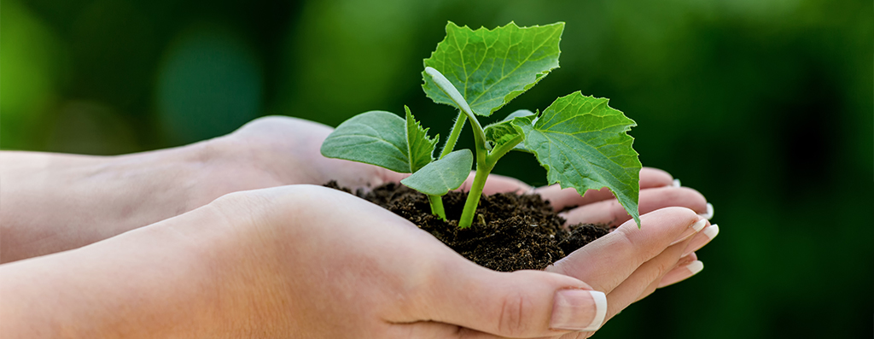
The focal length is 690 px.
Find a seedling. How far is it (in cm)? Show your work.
Position in the image: (484, 90)
Edge pixels: (340, 124), (631, 126)
Size in the image = √((631 − 340)² + (126 − 124)²) = 291 px
True size ≈ 9.2 cm
Depth = focal length × true size ÷ size in the image = 690 × 9.2 ÷ 291 = 21.8 cm
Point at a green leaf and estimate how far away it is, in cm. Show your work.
Position in the image: (492, 62)
Edge pixels: (422, 84), (556, 46)
Size in the image = √((556 − 422)² + (84 − 46)²) = 139 px
True size ≈ 4.6 cm
Depth = focal length × true size ÷ size in the image = 690 × 4.6 ÷ 139 = 22.8 cm
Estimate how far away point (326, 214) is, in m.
0.189
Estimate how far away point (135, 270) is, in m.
0.182
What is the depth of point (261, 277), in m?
0.196
